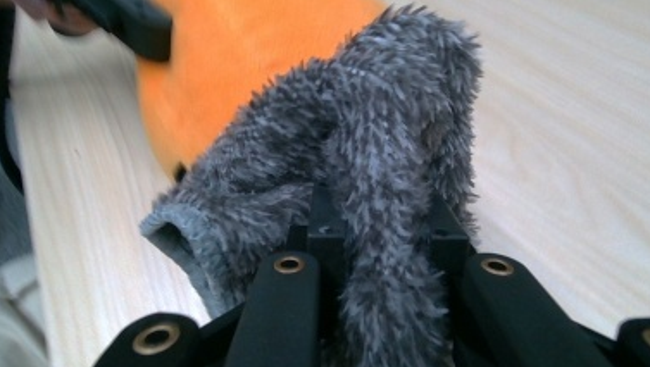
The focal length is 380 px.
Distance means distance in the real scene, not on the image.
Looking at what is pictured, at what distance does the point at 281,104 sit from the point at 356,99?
2.0cm

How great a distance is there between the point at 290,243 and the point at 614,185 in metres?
0.186

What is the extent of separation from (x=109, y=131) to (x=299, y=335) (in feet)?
0.795

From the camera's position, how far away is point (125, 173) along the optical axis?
0.223m

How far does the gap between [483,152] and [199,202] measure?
0.167 metres

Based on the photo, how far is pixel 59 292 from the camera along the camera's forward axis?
179 millimetres

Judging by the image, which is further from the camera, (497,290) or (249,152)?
(249,152)

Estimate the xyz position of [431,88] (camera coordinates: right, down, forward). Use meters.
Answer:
(0.024, -0.022, 0.085)

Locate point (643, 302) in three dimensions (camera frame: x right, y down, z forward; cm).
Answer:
(13.2, 4.9, 15.1)

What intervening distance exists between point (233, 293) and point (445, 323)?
0.050 meters

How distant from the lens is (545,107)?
225 mm

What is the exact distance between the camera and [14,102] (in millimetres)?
276

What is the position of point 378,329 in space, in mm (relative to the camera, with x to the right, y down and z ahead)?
(10, 27, 68)

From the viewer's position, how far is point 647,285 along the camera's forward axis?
155mm

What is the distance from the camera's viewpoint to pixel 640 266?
16.1cm

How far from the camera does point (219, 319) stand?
0.069 m

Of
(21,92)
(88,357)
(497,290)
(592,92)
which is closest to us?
(497,290)

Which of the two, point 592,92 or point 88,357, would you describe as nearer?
point 88,357

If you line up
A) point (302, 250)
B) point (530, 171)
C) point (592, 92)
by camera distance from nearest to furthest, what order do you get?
point (302, 250) < point (530, 171) < point (592, 92)

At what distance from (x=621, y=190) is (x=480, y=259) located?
165 mm

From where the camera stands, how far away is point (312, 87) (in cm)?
9.1

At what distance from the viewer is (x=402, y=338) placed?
0.222 ft

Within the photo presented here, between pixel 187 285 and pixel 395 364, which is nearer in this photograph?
pixel 395 364
